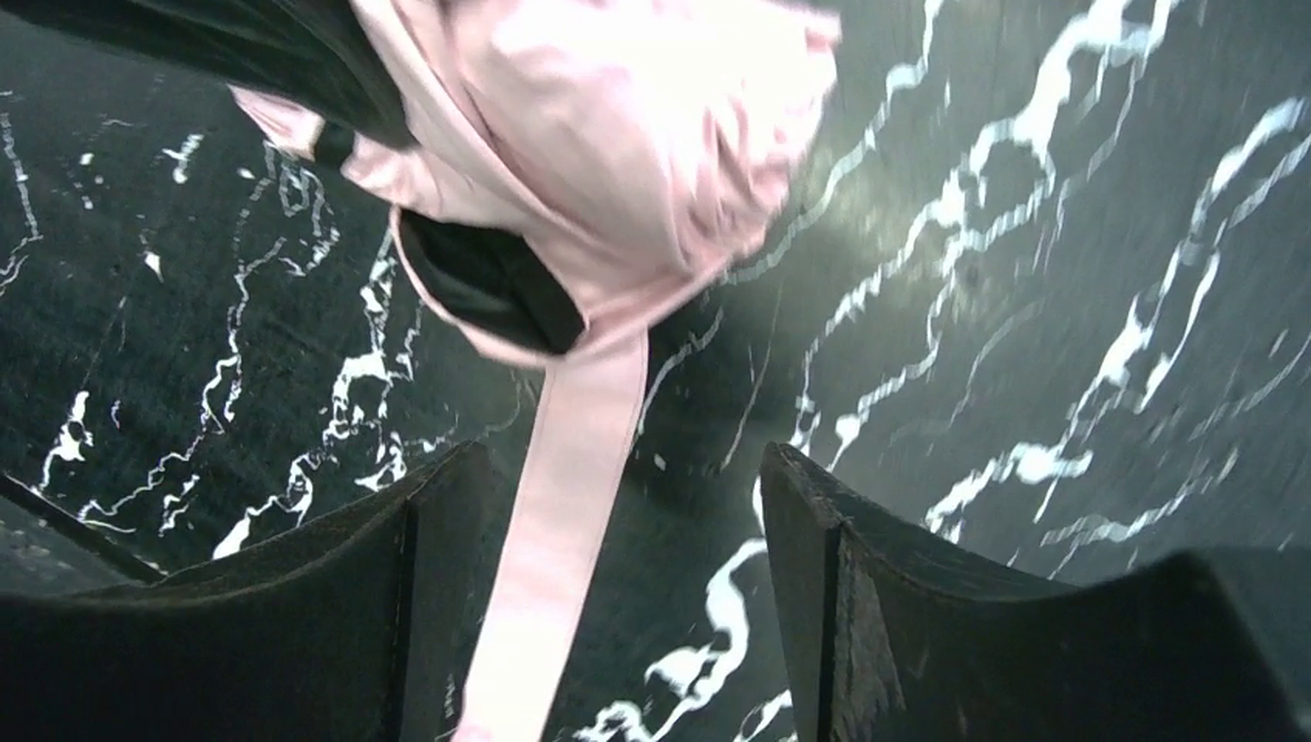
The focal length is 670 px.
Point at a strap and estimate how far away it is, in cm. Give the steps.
Pixel: (594, 390)
Edge pixels: (509, 527), (599, 551)
Span in the image = √((599 − 509)² + (551 − 527)²) = 93 px
True span ≈ 3.0 cm
Distance from the camera = focal length × true span ÷ span in the image = 670 × 3.0 ÷ 93 = 21.6 cm
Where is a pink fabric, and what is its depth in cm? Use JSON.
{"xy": [612, 115], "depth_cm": 12.5}
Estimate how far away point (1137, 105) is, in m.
0.17
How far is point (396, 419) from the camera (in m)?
0.21
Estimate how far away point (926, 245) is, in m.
0.19
